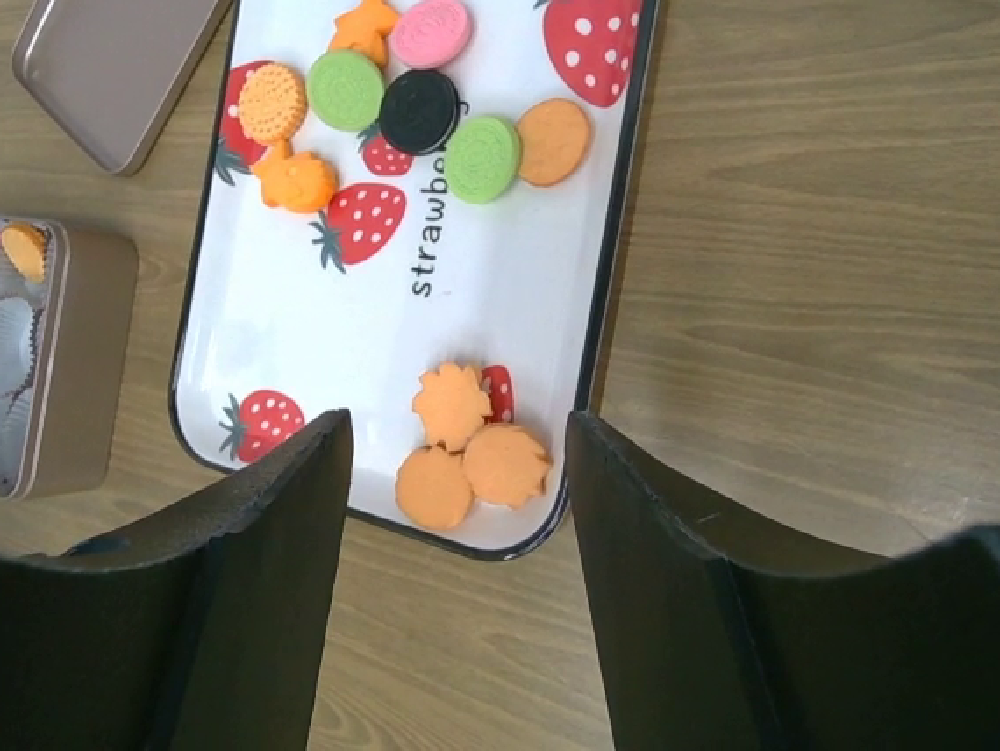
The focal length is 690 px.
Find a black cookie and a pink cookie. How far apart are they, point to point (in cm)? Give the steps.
Black cookie: at (418, 120), depth ≈ 36.2 cm
Pink cookie: at (434, 30), depth ≈ 36.0 cm
Gap across the image ≈ 4.7 cm
Depth gap = 36.2 - 36.0 = 0.2 cm
Distance = √(gap across the image² + depth gap²) = √(4.7² + 0.2²) = 4.7 cm
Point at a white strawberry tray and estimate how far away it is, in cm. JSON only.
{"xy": [307, 320], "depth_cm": 40.0}
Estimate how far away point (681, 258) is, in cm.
31.1
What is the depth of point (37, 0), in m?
0.533
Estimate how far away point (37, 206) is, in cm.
53.1
